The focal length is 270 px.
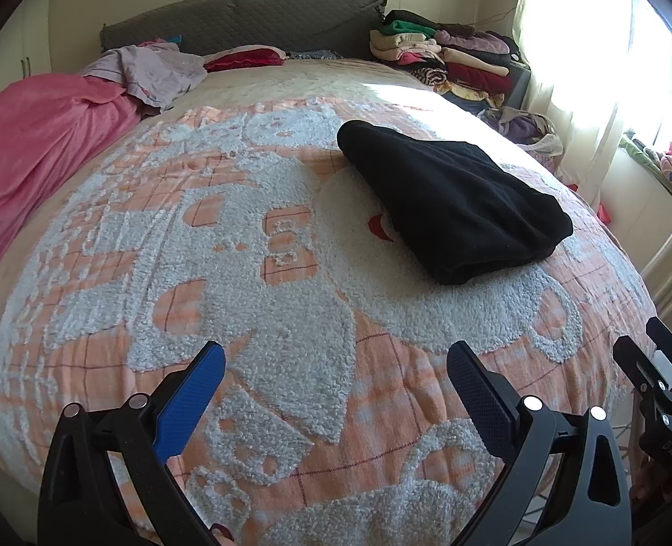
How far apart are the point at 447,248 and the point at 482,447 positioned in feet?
0.485

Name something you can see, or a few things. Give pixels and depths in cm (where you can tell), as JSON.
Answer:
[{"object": "pink blanket", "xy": [37, 138]}, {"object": "black garment", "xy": [450, 205], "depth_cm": 20.6}, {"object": "orange-and-white bedspread", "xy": [255, 271], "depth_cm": 21.8}, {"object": "lilac cloth", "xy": [153, 71], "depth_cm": 58.5}]

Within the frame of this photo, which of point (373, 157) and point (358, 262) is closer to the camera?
point (358, 262)

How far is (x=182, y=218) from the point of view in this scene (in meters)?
0.258

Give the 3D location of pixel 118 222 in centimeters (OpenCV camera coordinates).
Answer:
(-25.9, -6.0, 24.8)

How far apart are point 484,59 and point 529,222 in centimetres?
184.1

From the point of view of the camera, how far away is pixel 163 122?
49.3cm

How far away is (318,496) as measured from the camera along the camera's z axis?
0.401 feet

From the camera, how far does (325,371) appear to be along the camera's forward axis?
0.167 metres

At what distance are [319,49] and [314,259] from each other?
197.0 cm

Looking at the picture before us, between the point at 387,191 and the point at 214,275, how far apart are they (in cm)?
17.7

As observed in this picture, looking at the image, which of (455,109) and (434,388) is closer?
(434,388)

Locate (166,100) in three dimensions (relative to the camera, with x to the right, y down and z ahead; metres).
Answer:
(-0.513, -0.520, 0.587)

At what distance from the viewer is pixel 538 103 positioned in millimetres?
1201

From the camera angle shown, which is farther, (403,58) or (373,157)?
(403,58)

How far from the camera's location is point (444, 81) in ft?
4.127

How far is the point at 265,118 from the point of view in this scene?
47.4 cm

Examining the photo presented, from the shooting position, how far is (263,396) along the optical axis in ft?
0.502
